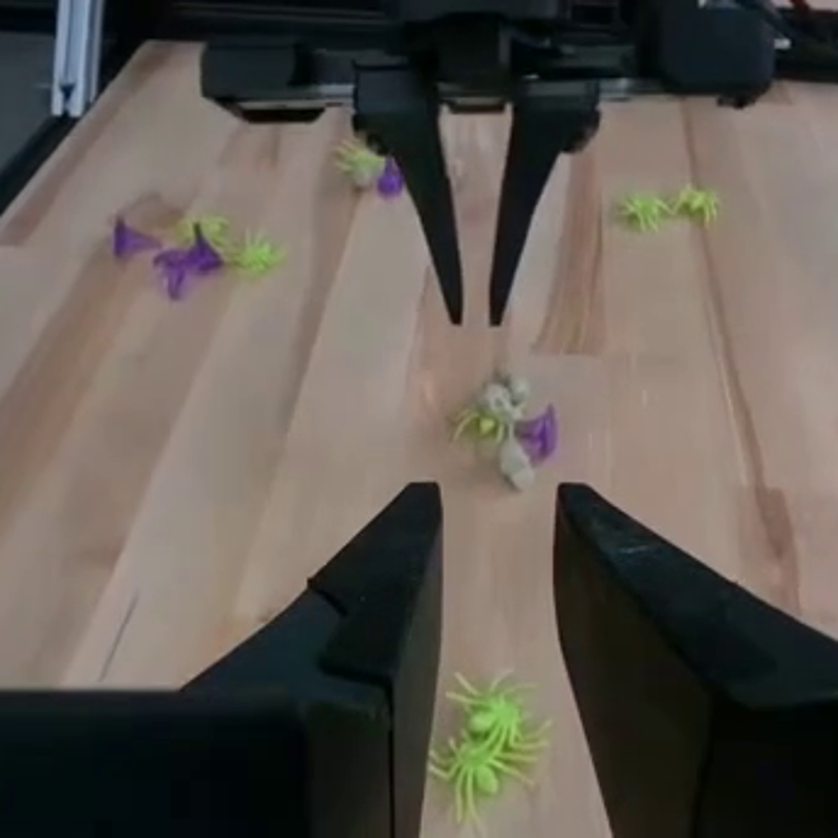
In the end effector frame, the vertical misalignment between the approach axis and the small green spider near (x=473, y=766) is 13.0 cm down.
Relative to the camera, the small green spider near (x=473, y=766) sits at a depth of 23.4 cm.
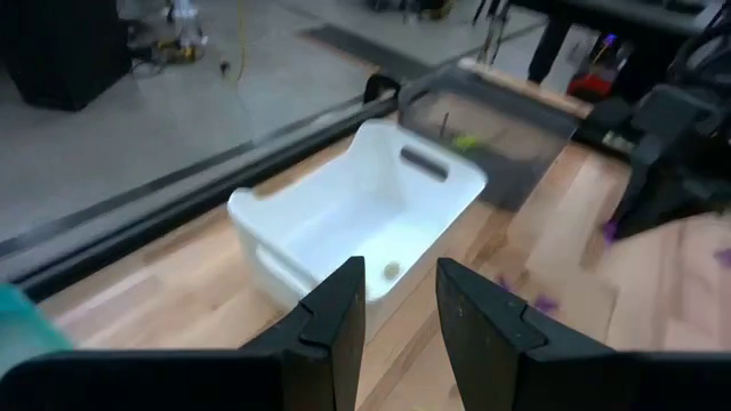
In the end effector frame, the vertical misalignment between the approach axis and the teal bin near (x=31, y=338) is 10.0 cm down.
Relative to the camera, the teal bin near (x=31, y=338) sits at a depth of 23.0 cm.
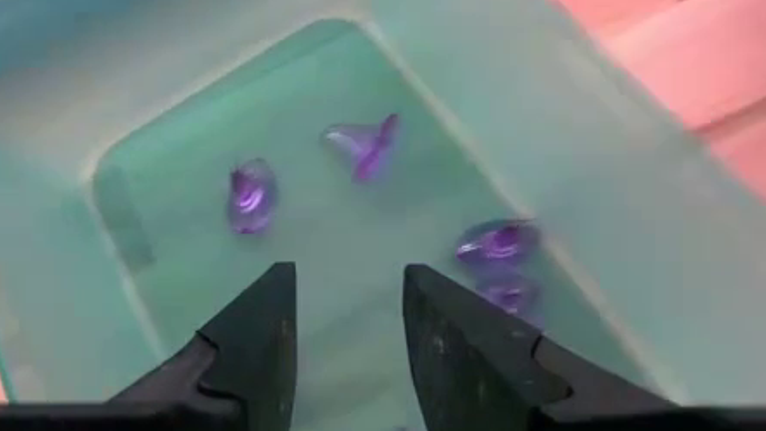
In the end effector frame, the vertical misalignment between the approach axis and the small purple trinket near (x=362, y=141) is 1.0 cm up.
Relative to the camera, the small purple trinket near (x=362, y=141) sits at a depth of 17.5 cm.
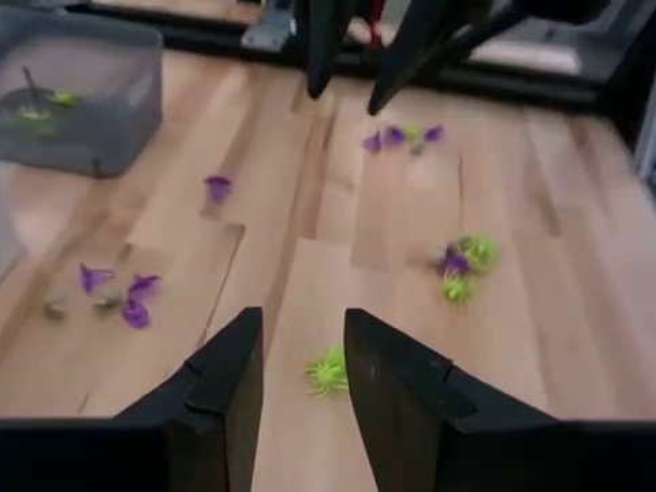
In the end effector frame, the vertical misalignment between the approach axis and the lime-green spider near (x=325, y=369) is 11.1 cm down.
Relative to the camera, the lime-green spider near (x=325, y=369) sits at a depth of 27.9 cm.
